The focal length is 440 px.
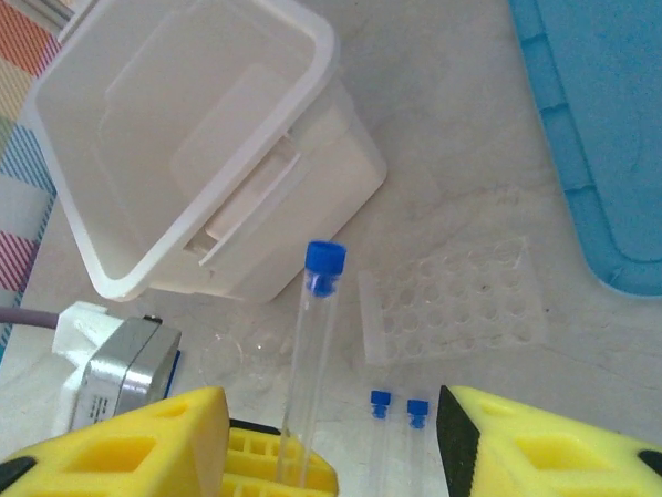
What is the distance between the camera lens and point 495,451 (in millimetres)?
64

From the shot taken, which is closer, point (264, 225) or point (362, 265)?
point (264, 225)

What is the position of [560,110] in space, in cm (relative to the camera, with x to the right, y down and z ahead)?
(18.6, -11.2, 35.1)

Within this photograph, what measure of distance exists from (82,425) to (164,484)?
11.4 cm

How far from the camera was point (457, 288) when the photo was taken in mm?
349

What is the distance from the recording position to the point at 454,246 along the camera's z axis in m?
0.364

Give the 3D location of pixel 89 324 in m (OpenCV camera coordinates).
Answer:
(-0.102, 0.032, 0.181)

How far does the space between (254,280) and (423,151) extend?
7.70 inches

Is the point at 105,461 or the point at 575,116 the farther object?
the point at 575,116

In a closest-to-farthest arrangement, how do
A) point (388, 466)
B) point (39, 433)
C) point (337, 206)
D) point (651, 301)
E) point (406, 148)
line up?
point (651, 301), point (388, 466), point (337, 206), point (406, 148), point (39, 433)

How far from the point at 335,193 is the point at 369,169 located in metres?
0.037

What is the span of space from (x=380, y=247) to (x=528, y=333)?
14.2 centimetres

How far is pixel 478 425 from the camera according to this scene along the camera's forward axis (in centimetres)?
7.1

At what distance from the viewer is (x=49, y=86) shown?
17.60 inches

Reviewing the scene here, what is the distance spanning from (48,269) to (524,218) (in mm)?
659

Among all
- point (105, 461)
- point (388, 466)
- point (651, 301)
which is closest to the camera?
point (105, 461)

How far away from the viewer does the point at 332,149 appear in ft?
1.066

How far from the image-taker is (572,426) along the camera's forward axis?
71mm

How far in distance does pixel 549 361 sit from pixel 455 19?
13.15 inches

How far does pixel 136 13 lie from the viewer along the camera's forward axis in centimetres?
45.0

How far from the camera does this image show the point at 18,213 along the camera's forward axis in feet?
2.283

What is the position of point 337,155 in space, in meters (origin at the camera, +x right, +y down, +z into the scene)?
(0.005, -0.071, 0.332)
